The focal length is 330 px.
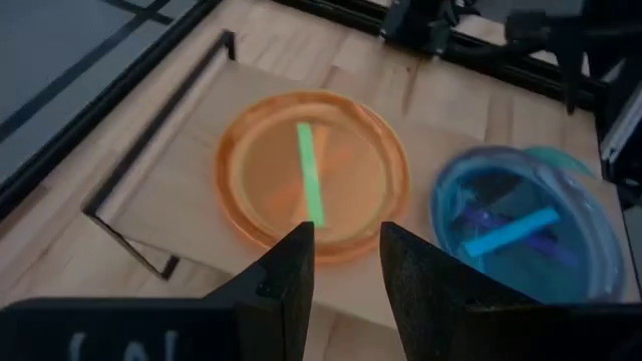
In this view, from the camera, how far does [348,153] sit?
0.282 m

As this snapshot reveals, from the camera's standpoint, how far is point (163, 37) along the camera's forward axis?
520 millimetres

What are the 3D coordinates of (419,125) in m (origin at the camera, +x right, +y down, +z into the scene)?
(0.091, -0.056, 0.308)

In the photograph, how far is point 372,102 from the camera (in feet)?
1.734

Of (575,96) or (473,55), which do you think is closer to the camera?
(575,96)

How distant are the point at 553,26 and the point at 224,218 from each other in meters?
0.358

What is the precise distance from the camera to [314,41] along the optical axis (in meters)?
0.586

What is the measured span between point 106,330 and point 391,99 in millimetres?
544

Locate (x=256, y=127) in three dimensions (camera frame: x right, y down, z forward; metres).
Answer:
(-0.057, -0.048, 0.275)

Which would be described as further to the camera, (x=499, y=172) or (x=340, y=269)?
(x=499, y=172)

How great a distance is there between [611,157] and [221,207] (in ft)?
2.035

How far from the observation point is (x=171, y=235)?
232 millimetres

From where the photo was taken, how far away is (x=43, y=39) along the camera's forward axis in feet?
6.066

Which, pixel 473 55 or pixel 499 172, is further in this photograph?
pixel 473 55

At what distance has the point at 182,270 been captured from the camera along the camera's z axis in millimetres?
355

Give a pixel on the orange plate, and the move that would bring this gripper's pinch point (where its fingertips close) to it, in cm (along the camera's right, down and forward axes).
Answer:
(269, 172), offset (-5.4, -2.8, 15.3)

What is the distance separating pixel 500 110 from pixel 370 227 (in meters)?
0.440

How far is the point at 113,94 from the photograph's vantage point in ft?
1.465
